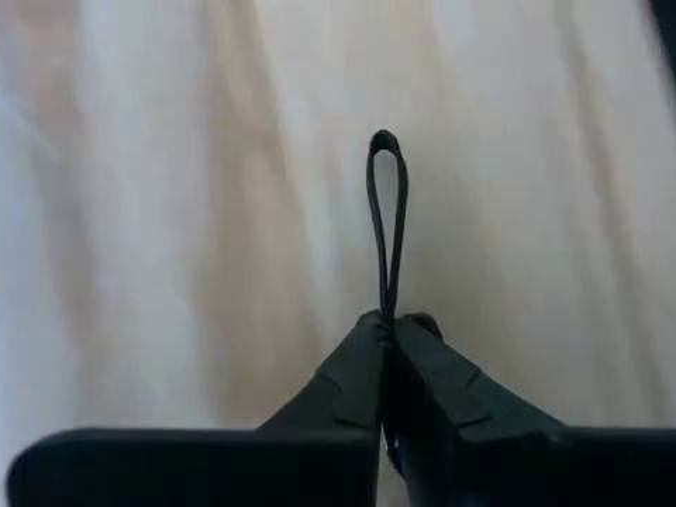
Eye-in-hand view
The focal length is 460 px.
### Quick one: depth of pixel (x=321, y=58) (cm)?
9.8

### What's the distance from my viewpoint to pixel (x=209, y=114) (cm)?
10.3

### So how far away from us is pixel (x=304, y=340) in this picture (cm)?
9.4

### Measure the straight-line distance from pixel (x=403, y=300) to pixel (x=479, y=251). Answer in cm.
1.8

### I need to know: is pixel (x=403, y=300) over 5 cm from the camera? (yes/no)
Yes.

### How far is pixel (x=234, y=64) from me, looking through this camera (cm)?
10.2

